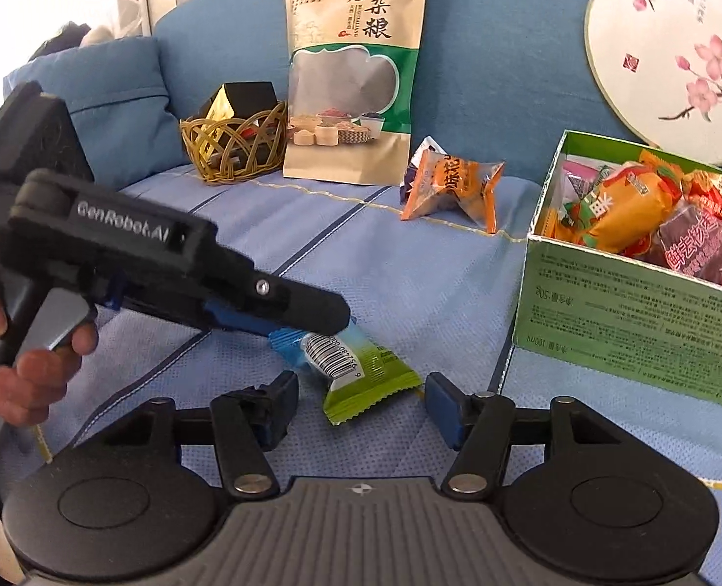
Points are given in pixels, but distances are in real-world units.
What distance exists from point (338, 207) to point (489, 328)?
18.3 cm

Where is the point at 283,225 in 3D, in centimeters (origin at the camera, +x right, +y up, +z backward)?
(-6.4, 5.6, -29.9)

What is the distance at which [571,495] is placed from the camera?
48mm

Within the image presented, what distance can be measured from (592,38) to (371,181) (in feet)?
0.862

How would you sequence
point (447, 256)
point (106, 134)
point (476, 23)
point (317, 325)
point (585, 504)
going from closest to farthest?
point (585, 504) < point (317, 325) < point (447, 256) < point (476, 23) < point (106, 134)

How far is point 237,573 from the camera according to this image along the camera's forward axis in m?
0.036

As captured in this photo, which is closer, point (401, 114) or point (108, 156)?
point (401, 114)

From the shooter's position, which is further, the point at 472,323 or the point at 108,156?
the point at 108,156

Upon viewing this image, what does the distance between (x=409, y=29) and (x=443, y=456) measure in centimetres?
35.4

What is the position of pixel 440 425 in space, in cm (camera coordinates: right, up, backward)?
(2.5, -4.3, -11.0)

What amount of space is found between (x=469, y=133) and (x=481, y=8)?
0.459 ft

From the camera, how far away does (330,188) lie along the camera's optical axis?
35.1 cm

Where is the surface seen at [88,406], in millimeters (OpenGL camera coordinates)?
(-148, -62, -151)

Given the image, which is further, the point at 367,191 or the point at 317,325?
the point at 367,191

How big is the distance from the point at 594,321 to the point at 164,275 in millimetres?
169

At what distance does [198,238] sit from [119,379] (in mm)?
130

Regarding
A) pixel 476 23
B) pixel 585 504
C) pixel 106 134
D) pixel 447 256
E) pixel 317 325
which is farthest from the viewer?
pixel 106 134

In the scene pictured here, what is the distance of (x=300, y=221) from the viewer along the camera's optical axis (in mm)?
303

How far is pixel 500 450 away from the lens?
0.221 ft

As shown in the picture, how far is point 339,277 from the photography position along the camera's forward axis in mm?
237

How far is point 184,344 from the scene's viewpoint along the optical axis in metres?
0.193

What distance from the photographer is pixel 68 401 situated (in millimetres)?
153

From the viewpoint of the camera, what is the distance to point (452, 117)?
1.096 ft
